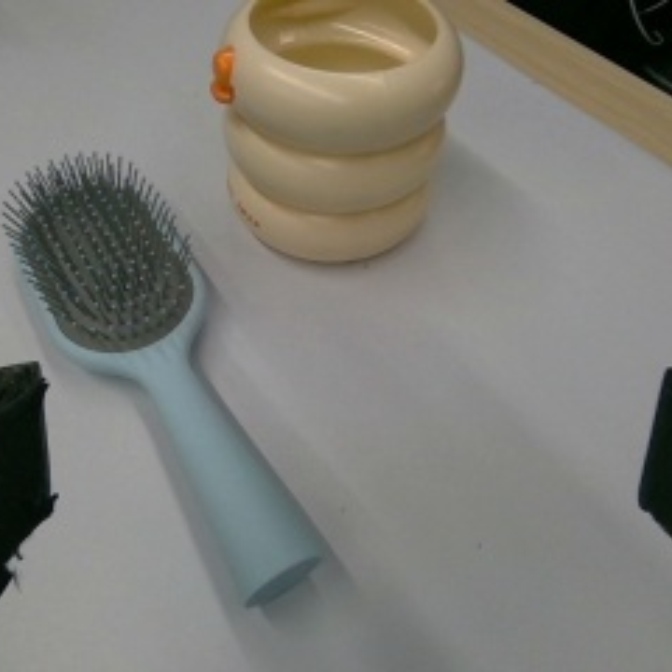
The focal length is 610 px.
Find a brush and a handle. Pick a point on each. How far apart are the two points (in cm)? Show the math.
Brush: at (102, 253), depth ~ 27.0 cm
Handle: at (264, 530), depth ~ 20.1 cm
Offset across the image ~ 12.5 cm
Depth offset = 27.0 - 20.1 = 6.9 cm
Total distance = sqrt(offset across the image**2 + depth offset**2) = sqrt(12.5**2 + 6.9**2) = 14.3 cm
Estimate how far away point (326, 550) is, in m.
0.23
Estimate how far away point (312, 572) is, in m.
0.22
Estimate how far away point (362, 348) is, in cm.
27.5
